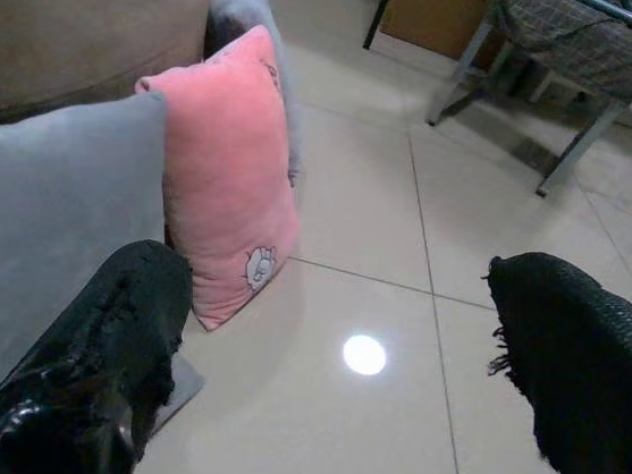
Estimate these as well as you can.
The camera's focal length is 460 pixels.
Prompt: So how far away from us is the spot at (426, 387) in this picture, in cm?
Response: 76.6 centimeters

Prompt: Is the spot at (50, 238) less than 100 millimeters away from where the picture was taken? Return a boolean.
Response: False

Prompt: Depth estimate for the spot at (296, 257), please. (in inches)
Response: 33.8 inches

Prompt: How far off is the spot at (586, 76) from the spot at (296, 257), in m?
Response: 0.770 meters

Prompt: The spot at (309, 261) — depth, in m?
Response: 0.862 meters

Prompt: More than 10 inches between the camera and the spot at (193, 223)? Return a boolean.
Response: True

